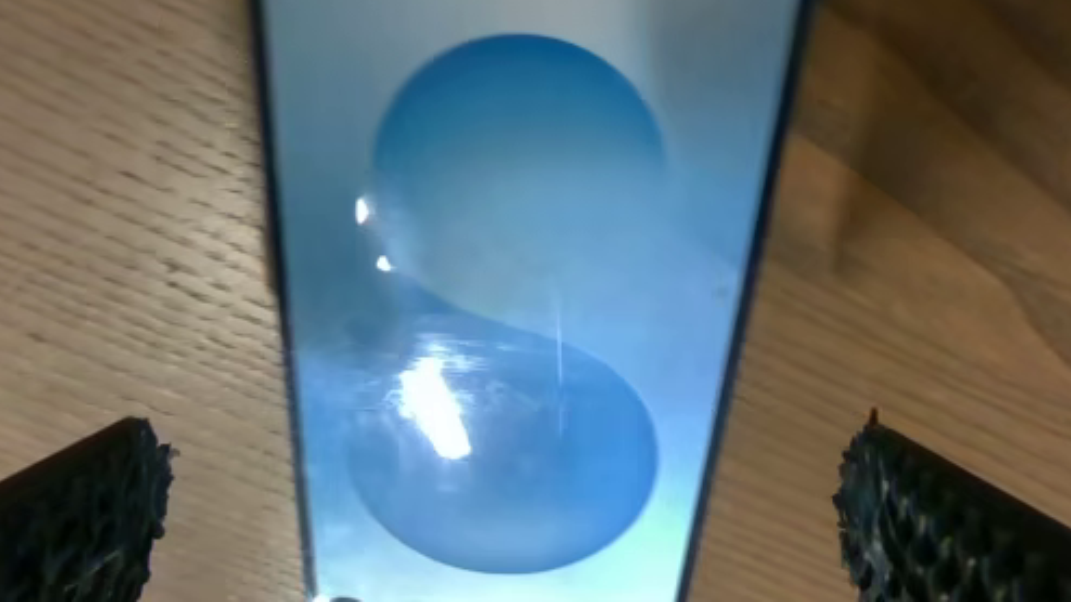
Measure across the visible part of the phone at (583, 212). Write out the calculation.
True size ≈ 7.4 cm
Opposite edges: (272, 212), (764, 212)
Apparent size = 764 - 272 = 492 px
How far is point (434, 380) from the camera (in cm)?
11.7
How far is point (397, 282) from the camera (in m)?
0.110
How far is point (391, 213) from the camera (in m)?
0.105
